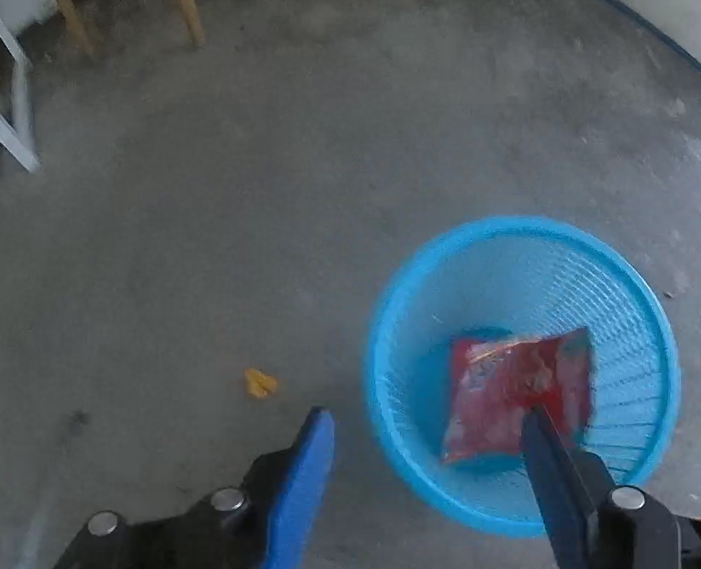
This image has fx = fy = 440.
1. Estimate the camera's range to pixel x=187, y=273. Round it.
59 cm
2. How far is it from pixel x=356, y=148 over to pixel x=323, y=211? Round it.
12 cm
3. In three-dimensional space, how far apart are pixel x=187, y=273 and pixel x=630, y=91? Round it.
82 cm
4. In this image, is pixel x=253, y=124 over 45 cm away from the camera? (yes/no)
Yes
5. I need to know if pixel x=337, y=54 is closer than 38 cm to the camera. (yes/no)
No
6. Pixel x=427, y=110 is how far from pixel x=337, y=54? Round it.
21 cm
